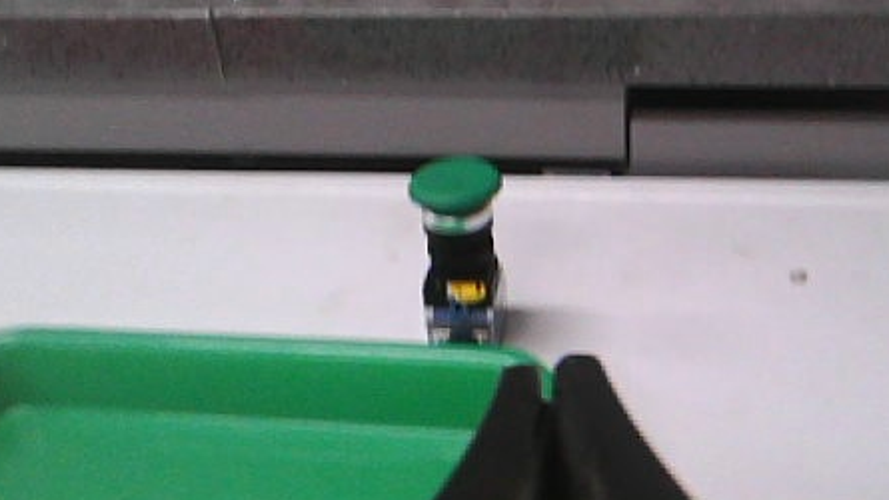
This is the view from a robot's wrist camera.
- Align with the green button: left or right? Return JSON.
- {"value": "left"}
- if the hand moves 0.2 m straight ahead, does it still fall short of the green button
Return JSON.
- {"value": true}
